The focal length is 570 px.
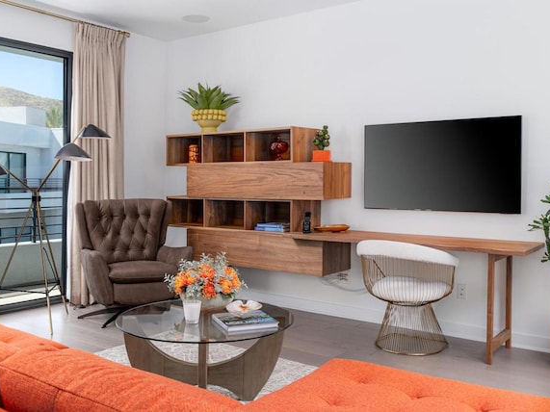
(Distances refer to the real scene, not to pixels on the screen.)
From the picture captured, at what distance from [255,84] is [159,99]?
126cm

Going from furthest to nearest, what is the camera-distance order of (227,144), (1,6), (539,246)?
(227,144), (1,6), (539,246)

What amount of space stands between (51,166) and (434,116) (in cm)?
343

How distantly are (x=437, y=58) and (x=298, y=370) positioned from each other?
2580 millimetres

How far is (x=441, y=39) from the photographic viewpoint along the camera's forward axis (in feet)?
14.3

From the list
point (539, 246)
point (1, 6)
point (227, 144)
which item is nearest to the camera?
point (539, 246)

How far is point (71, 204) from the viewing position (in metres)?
5.23

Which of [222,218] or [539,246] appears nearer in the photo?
[539,246]

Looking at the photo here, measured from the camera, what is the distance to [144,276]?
454 cm

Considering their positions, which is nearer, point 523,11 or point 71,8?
point 523,11

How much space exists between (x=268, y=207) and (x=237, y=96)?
115 cm

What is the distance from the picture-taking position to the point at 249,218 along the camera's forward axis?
16.7 ft

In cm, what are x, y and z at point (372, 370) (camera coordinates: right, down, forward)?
(38, 64, 223)

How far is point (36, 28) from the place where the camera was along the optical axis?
16.4ft

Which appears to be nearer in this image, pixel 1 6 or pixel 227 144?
pixel 1 6

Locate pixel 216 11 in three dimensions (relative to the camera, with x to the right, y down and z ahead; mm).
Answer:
(-527, -1748, 5080)

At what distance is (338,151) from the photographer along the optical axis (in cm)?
493

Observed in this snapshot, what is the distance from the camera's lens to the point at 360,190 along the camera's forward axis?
15.8 ft

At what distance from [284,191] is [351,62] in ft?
4.05

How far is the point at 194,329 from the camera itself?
109 inches

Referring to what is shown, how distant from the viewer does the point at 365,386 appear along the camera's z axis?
206 centimetres

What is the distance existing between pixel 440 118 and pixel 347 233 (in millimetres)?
1145

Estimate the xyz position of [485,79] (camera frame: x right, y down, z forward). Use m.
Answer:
(1.55, -0.93, 4.18)
